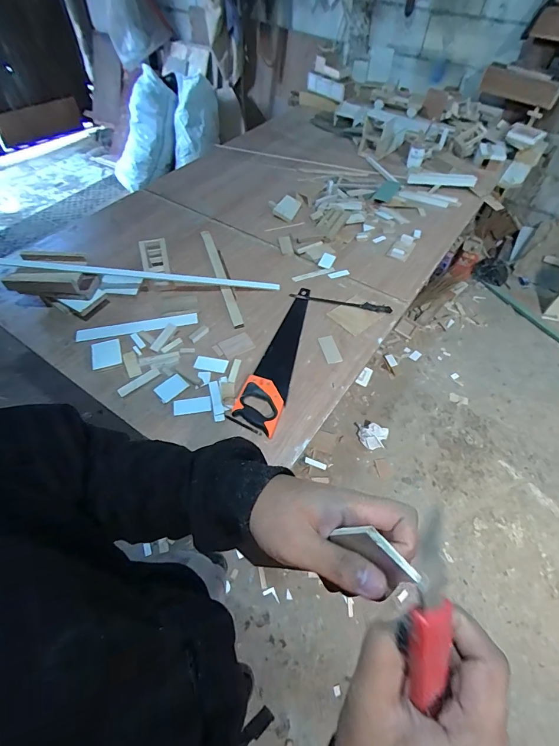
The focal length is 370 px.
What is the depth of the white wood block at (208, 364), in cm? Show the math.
Opposite edges: (194, 362), (227, 367)
Real size ~ 9.0 cm
Size in pixels = sqrt((227 - 194)**2 + (367 - 362)**2) = 33 px
Distance from the camera = focal length * real size / size in pixels = 370 * 9.0 / 33 = 100.9 cm
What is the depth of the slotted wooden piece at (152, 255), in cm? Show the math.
Opposite edges: (152, 239), (158, 272)
Real size ~ 11.1 cm
Size in pixels = sqrt((158 - 152)**2 + (272 - 239)**2) = 34 px
Distance from the camera = focal length * real size / size in pixels = 370 * 11.1 / 34 = 120.8 cm
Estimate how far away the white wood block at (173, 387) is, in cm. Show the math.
Opposite edges: (158, 398), (183, 378)
Real size ~ 8.2 cm
Size in pixels = sqrt((183 - 158)**2 + (398 - 378)**2) = 32 px
Distance from the camera = focal length * real size / size in pixels = 370 * 8.2 / 32 = 94.8 cm
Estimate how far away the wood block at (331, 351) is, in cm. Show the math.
Opposite edges: (324, 336), (335, 364)
Real size ~ 8.4 cm
Size in pixels = sqrt((335 - 324)**2 + (364 - 336)**2) = 30 px
Distance from the camera = focal length * real size / size in pixels = 370 * 8.4 / 30 = 103.6 cm
